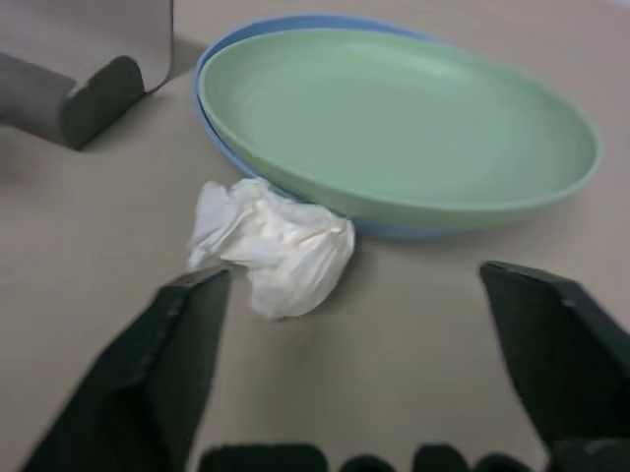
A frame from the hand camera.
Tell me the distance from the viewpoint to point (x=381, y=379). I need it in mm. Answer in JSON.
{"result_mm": 130}
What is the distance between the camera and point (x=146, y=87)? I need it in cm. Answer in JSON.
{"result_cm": 19.7}
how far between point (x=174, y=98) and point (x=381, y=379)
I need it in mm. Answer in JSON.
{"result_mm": 167}
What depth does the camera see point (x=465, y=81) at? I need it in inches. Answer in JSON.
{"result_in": 9.3}
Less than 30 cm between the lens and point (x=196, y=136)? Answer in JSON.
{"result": true}
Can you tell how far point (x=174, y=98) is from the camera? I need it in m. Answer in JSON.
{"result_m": 0.199}
